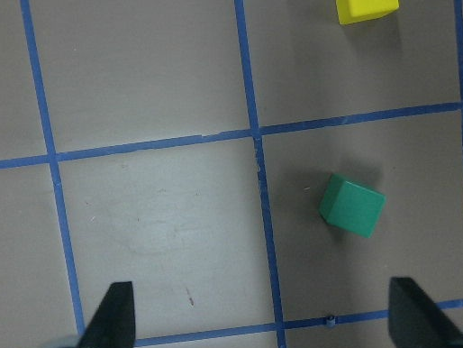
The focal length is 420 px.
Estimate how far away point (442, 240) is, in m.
0.49
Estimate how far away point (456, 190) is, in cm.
48.9
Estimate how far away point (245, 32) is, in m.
0.47
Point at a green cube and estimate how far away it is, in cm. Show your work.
Pixel: (350, 206)
Edge pixels: (324, 195), (378, 217)
Apparent size = sqrt((378 - 324)^2 + (217 - 195)^2) = 58 px
True size ≈ 6.2 cm
Distance from the camera = focal length * true size / apparent size = 420 * 6.2 / 58 = 44.9 cm
